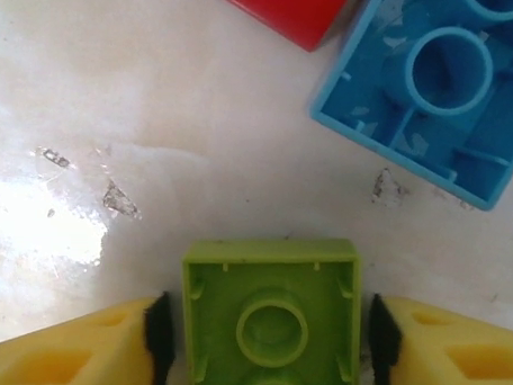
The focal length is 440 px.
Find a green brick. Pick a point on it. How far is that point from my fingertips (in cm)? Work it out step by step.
Where the fingertips would meet: at (269, 318), depth ≈ 9.3 cm
Green brick: at (272, 306), depth ≈ 8.4 cm
Forward = object depth - fingertip depth = 8.4 - 9.3 = -0.9 cm
Right of the fingertips ≈ 0.1 cm
Down from the fingertips ≈ -0.6 cm
Straight-line distance = sqrt(forward^2 + right^2 + down^2) = sqrt((-0.9)^2 + 0.1^2 + (-0.6)^2) = 1.1 cm
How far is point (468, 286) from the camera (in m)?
0.09
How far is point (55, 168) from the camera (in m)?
0.09
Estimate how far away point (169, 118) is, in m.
0.09
